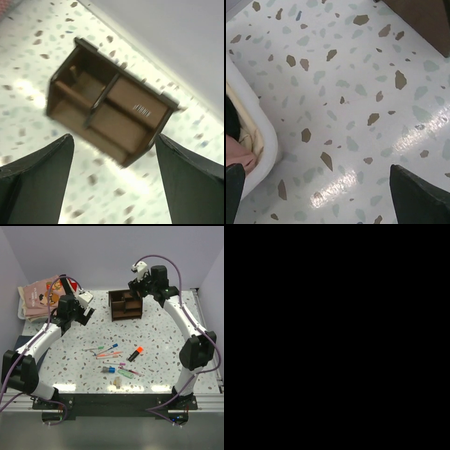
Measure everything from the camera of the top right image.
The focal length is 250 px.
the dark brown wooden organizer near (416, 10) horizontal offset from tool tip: 105 millimeters right
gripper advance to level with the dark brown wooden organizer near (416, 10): 199 millimeters
